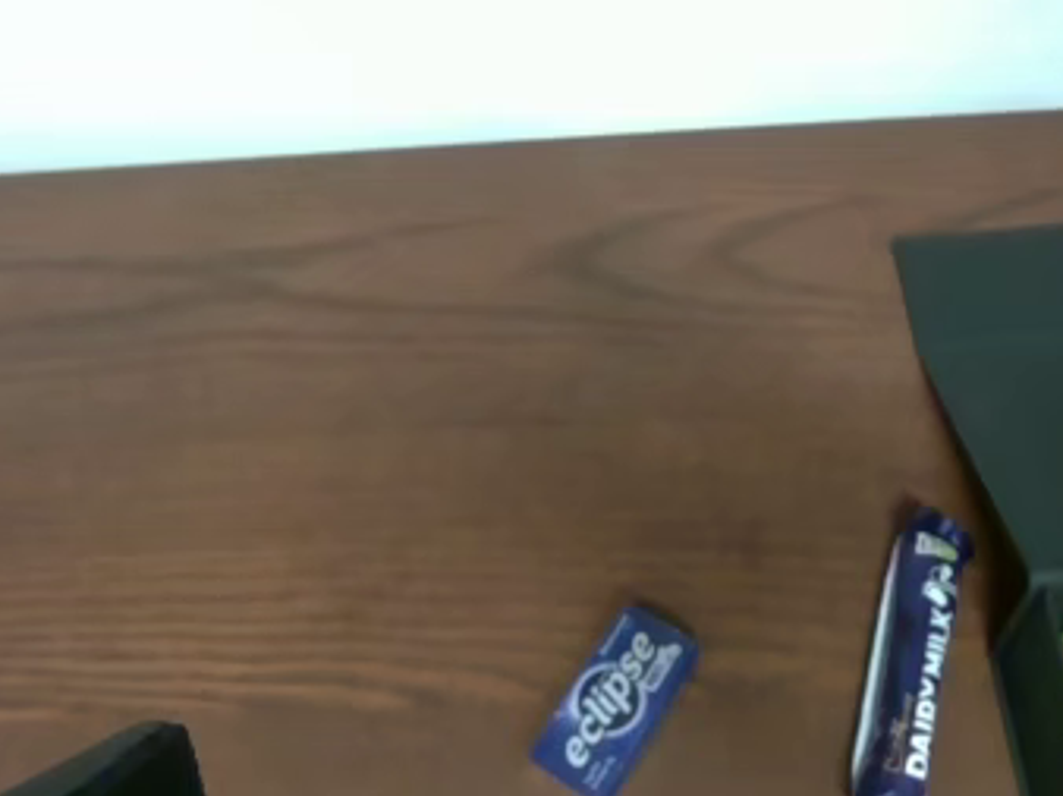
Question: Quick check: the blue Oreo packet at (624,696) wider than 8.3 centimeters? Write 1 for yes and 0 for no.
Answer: 0

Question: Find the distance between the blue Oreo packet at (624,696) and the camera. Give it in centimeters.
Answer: approx. 43.2 centimeters

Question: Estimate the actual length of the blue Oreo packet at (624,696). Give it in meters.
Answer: approx. 0.078 meters

